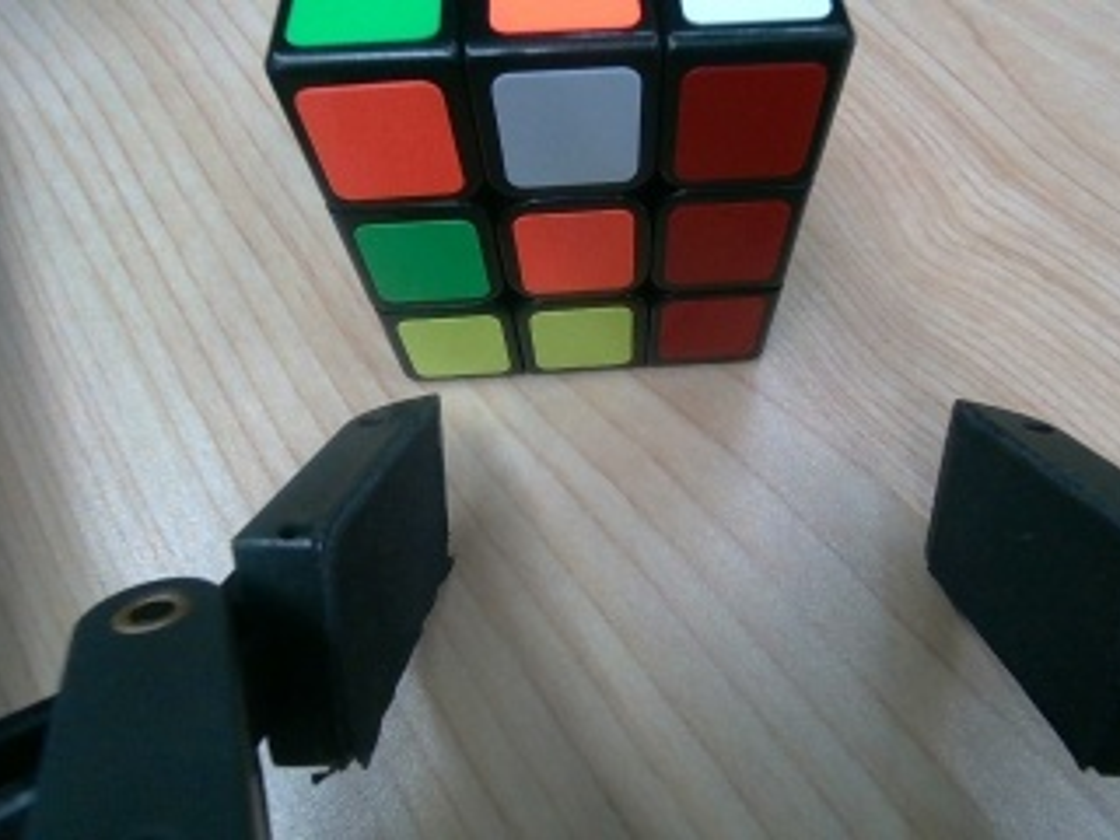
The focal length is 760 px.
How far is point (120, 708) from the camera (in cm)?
4.8
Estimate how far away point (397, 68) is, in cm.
6.3
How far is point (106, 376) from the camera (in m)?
0.119
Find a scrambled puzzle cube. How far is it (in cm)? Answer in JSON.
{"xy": [561, 148], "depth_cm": 7.1}
